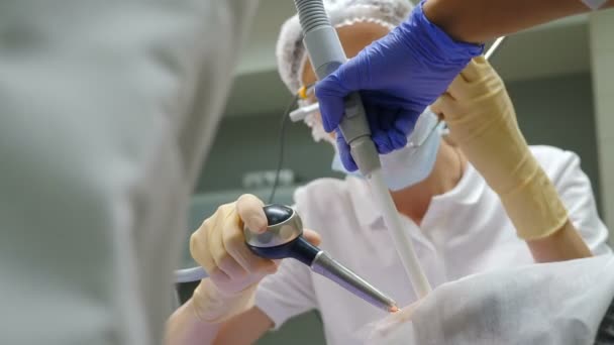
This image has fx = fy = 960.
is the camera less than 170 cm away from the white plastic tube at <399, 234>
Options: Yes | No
Yes
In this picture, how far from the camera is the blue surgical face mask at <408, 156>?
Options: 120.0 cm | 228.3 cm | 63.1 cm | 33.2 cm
120.0 cm
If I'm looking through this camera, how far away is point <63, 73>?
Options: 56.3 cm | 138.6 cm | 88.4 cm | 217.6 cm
56.3 cm
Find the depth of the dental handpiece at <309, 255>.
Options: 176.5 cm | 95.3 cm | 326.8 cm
95.3 cm
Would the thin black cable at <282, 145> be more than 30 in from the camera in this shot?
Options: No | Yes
Yes
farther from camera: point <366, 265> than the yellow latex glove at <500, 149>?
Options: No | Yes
Yes
